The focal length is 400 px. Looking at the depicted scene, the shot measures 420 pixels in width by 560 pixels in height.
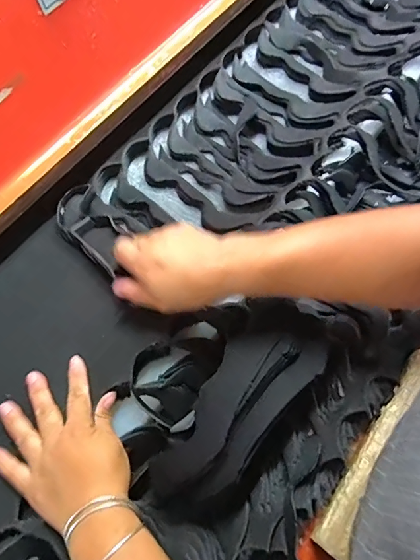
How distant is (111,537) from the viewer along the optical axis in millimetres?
327

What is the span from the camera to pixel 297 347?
0.420 metres

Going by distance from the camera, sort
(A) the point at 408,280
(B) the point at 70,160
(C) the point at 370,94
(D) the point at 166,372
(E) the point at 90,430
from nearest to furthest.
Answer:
(A) the point at 408,280 < (E) the point at 90,430 < (D) the point at 166,372 < (B) the point at 70,160 < (C) the point at 370,94

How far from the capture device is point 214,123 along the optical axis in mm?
592

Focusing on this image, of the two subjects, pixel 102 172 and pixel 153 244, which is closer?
pixel 153 244

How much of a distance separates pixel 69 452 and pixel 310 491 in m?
0.228

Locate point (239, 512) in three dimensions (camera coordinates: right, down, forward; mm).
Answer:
(28, 222, 385)

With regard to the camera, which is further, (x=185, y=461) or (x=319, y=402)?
(x=319, y=402)

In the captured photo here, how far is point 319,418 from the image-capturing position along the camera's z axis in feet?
1.350

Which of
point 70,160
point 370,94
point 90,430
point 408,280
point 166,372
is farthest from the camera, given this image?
point 370,94

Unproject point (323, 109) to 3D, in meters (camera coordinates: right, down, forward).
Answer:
(0.164, -0.245, 0.581)

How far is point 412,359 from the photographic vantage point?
422mm

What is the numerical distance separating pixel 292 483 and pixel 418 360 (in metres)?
0.179

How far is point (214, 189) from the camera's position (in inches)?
21.99

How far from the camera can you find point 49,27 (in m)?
0.423

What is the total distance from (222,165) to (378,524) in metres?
0.457

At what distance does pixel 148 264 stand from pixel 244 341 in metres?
0.130

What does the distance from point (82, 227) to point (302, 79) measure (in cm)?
40.3

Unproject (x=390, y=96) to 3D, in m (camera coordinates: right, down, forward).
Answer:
(0.255, -0.259, 0.570)

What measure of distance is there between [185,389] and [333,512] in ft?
0.589

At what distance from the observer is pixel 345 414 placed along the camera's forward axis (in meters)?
0.401

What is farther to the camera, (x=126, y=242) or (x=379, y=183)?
(x=379, y=183)

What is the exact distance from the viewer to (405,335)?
44.0 centimetres
